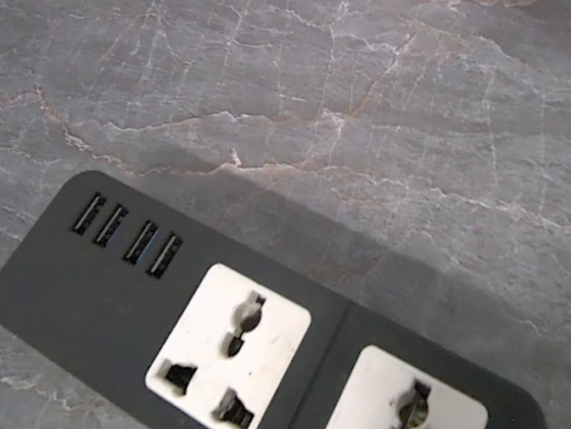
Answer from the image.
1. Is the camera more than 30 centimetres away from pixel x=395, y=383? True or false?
False
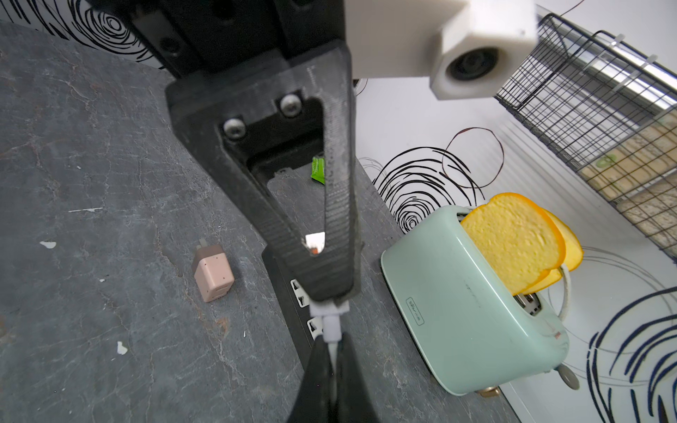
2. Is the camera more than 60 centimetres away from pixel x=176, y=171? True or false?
False
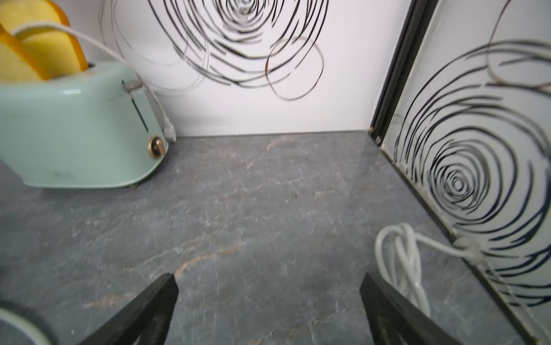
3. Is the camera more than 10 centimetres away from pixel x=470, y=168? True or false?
True
